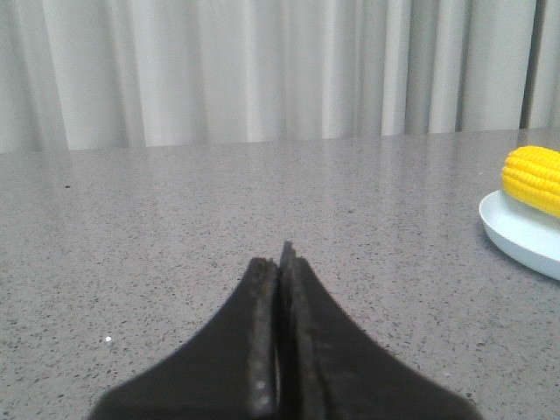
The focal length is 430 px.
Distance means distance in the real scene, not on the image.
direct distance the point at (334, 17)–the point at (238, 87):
191 mm.
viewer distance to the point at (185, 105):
726 mm.
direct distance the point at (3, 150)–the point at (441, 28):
764 mm.
